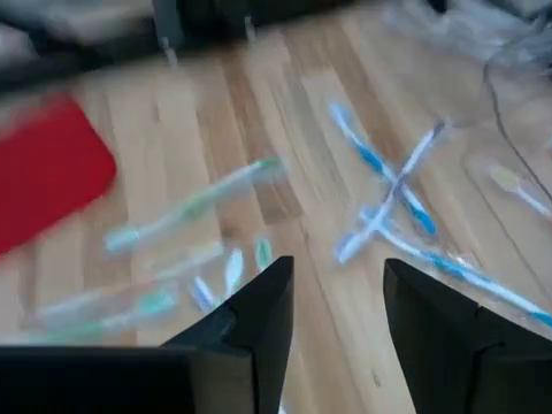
Determine whether pixel (13, 242) or pixel (372, 238) is closer to the camera. -> Pixel (372, 238)
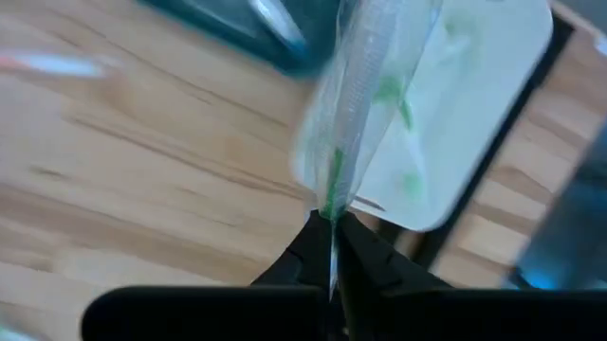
Determine whether pixel (174, 43) or pixel (579, 57) is closer to the camera. -> Pixel (174, 43)
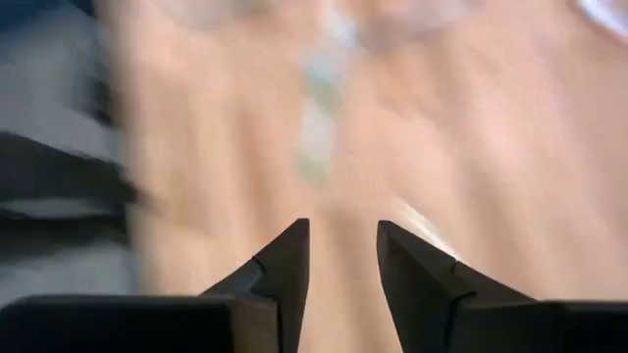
Determine whether pixel (562, 104) or pixel (535, 318) is closer to the camera. -> Pixel (535, 318)
